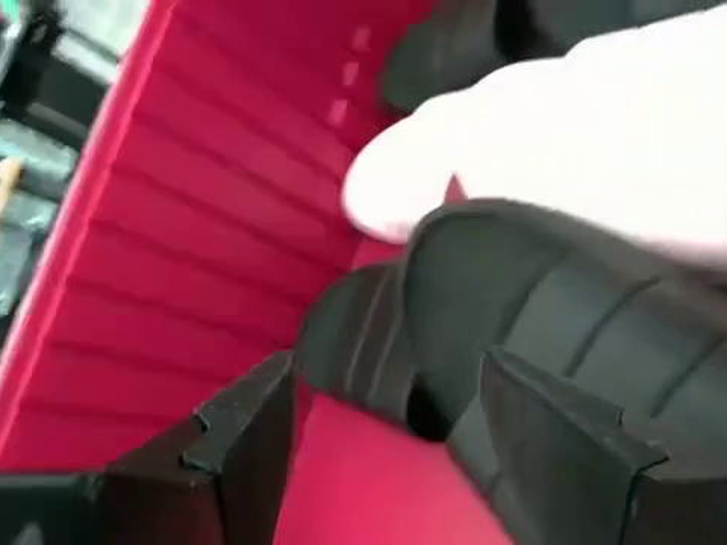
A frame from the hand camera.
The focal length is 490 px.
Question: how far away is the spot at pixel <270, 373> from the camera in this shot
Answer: approximately 9.0 cm

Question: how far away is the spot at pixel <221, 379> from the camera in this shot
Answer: approximately 31.0 cm

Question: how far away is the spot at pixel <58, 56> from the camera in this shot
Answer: approximately 224.9 cm

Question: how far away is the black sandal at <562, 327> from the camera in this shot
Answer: approximately 16.3 cm

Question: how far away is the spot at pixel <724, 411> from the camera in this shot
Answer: approximately 12.8 cm

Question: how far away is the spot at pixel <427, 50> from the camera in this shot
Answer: approximately 35.0 cm

